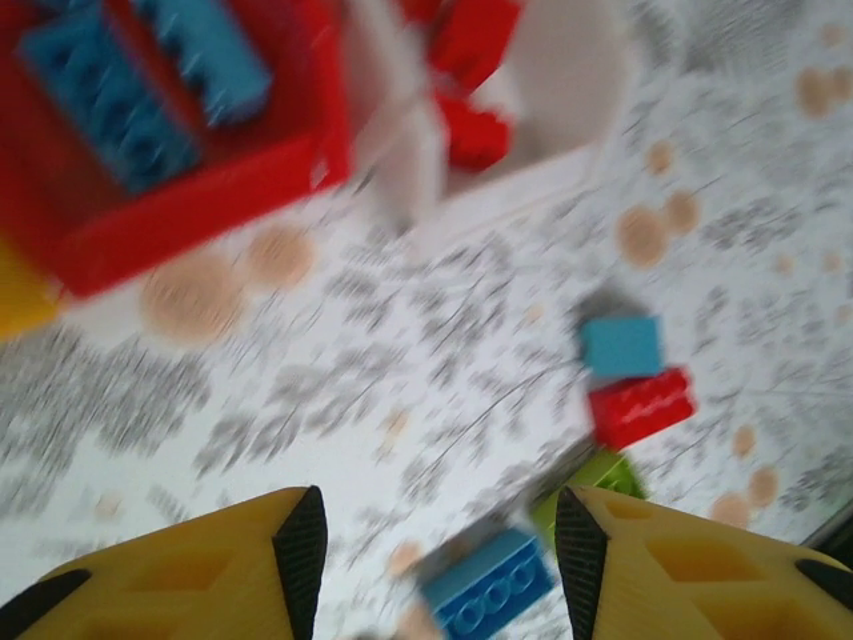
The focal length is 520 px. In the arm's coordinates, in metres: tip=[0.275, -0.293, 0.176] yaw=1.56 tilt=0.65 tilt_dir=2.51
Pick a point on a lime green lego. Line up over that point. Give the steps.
Lime green lego: pixel (608, 470)
Going straight down, the gripper lands at: (299, 415)
Offset right in the picture: about 0.163 m
Offset up in the picture: about -0.037 m
Picture right, in the arm's axes = (cos(yaw), sin(yaw)) = (cos(1.56), sin(1.56)) = (0.011, 1.000)
Picture up, in the arm's axes = (-sin(yaw), cos(yaw)) = (-1.000, 0.011)
Move = offset right * picture right + offset up * picture up = 0.163 * (0.011, 1.000) + (-0.037) * (-1.000, 0.011) = (0.039, 0.163) m
Goal = tip + move = (0.275, -0.293) + (0.039, 0.163) = (0.314, -0.130) m
Distance to move = sqrt(0.039^2 + 0.163^2) = 0.168 m
Lined up already (within 0.02 m)? 0.168 >= 0.02, so no
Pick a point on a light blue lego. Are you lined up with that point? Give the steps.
Light blue lego: pixel (200, 34)
Going straight down, the gripper lands at: (299, 415)
Offset right in the picture: about -0.044 m
Offset up in the picture: about 0.153 m
Picture right, in the arm's axes = (cos(yaw), sin(yaw)) = (cos(1.56), sin(1.56)) = (0.011, 1.000)
Picture up, in the arm's axes = (-sin(yaw), cos(yaw)) = (-1.000, 0.011)
Move = offset right * picture right + offset up * picture up = -0.044 * (0.011, 1.000) + 0.153 * (-1.000, 0.011) = (-0.153, -0.042) m
Goal = tip + move = (0.275, -0.293) + (-0.153, -0.042) = (0.122, -0.335) m
Distance to move = sqrt((-0.153)^2 + (-0.042)^2) = 0.159 m
Lined up (within 0.02 m)? 0.159 >= 0.02, so no
